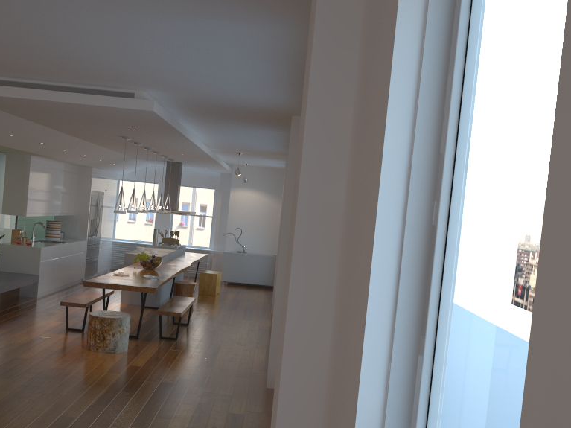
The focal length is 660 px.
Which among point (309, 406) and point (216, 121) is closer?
point (309, 406)

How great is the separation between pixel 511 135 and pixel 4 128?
7783mm

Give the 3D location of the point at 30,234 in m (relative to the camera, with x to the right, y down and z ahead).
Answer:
(-4.60, 0.38, 11.88)

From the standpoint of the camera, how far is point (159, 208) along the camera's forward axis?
11403mm

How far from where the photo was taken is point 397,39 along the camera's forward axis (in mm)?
1174

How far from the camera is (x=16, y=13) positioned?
143 inches

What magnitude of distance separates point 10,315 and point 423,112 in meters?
8.87

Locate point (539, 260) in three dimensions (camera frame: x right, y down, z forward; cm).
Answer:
(17, 3, 44)

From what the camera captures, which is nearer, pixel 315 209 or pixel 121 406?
pixel 315 209

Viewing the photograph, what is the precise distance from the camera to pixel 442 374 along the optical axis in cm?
107

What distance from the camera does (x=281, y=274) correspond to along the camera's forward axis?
6520mm

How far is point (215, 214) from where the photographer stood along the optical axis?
1568cm

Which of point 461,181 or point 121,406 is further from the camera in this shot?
point 121,406

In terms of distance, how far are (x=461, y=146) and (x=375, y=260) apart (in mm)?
246

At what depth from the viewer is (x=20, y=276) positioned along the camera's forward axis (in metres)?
10.2

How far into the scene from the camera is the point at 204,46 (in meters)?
3.98

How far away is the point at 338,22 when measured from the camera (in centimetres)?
179

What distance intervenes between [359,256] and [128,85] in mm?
4687

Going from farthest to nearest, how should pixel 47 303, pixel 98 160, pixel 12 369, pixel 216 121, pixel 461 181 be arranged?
pixel 98 160
pixel 47 303
pixel 216 121
pixel 12 369
pixel 461 181

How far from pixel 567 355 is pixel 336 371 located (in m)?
1.21

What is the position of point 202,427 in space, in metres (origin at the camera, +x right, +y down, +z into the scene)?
(-0.66, 1.70, 5.18)

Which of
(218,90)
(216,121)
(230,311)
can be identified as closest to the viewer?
(218,90)

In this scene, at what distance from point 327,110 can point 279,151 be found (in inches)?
347
